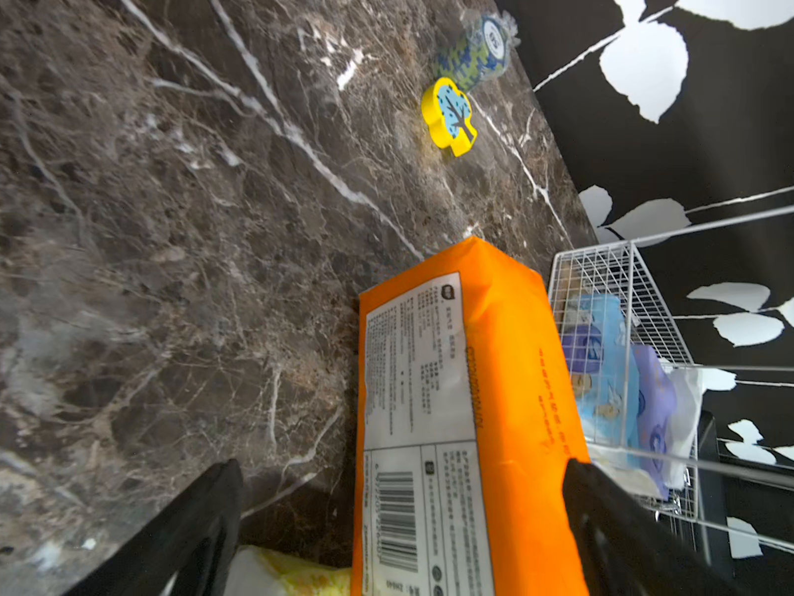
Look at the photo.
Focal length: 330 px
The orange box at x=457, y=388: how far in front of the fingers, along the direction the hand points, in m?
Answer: 0.048 metres
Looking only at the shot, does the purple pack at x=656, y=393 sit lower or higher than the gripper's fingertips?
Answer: Higher
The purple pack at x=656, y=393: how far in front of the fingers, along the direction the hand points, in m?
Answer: 0.217 metres
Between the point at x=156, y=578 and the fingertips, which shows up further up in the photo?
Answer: The fingertips
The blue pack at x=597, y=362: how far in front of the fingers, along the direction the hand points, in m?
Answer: 0.189 metres
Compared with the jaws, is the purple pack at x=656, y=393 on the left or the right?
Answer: Right
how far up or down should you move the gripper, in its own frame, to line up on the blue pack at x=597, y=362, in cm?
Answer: 11.2 centimetres down
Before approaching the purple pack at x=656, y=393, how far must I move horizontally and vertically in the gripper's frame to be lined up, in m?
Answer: 0.272 metres right, then 0.174 metres down
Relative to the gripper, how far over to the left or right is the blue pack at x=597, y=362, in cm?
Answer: 17.7 centimetres right
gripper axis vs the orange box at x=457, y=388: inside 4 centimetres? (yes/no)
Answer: Yes
